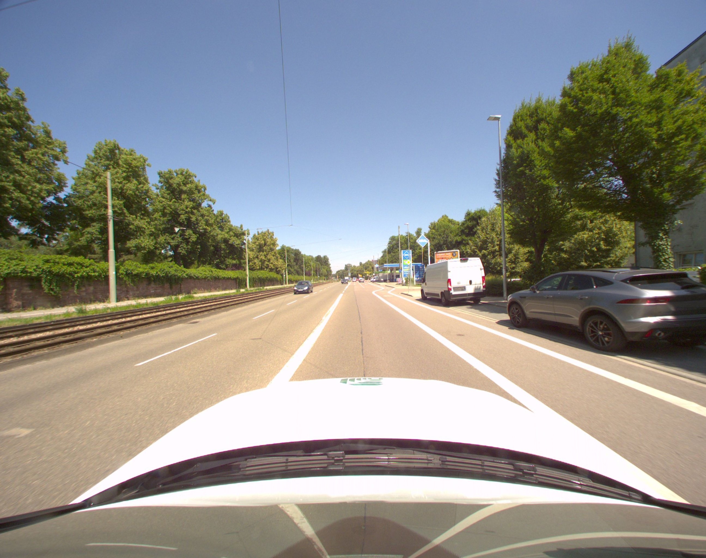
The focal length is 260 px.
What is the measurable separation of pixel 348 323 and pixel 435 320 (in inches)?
119

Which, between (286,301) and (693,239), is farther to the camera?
(286,301)

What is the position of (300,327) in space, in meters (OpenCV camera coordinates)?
(-1.81, 1.58, 8.37)

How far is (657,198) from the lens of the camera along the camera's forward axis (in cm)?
827

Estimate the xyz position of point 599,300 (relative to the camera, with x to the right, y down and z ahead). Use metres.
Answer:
(4.85, 0.46, 5.30)

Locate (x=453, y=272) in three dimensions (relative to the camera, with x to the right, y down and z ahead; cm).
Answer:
(502, -26, 1386)

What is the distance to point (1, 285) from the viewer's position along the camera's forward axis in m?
14.1

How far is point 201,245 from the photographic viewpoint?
1522 inches

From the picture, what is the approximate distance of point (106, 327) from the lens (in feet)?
34.3

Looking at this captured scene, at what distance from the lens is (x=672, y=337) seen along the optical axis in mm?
5475

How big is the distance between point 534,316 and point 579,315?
1.41 metres

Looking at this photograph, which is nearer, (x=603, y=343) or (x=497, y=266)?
(x=603, y=343)

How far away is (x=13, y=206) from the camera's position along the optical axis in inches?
600

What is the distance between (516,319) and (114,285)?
88.0 feet

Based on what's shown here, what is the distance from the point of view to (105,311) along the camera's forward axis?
14849mm

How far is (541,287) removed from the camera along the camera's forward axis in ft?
23.5

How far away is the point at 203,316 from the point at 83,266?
535 inches

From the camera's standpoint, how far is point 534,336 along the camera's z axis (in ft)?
21.7

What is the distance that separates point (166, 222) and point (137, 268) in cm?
1946

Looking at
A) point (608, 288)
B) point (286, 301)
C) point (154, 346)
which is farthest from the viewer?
point (286, 301)

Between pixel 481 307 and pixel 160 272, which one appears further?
pixel 160 272

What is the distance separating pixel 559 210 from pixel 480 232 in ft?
52.3

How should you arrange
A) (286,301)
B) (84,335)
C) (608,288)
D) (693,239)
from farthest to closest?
(286,301) > (693,239) > (84,335) > (608,288)
